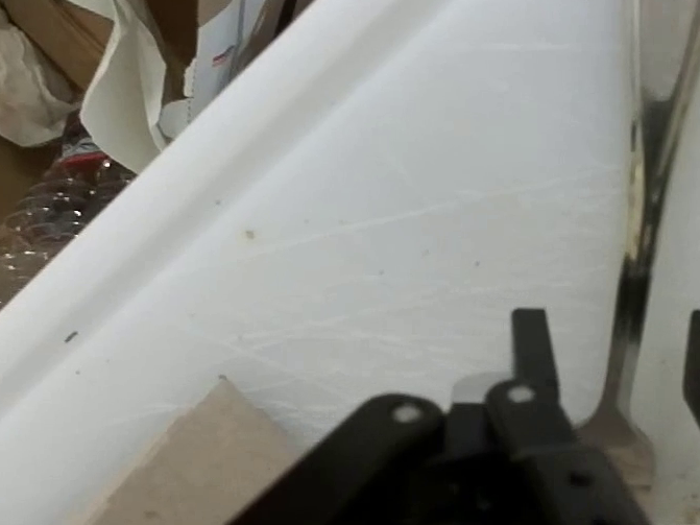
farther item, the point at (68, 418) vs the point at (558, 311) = point at (68, 418)
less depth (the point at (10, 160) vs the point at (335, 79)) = point at (335, 79)
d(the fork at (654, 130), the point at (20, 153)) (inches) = 17
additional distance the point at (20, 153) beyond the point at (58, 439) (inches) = 11
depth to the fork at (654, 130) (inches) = 6
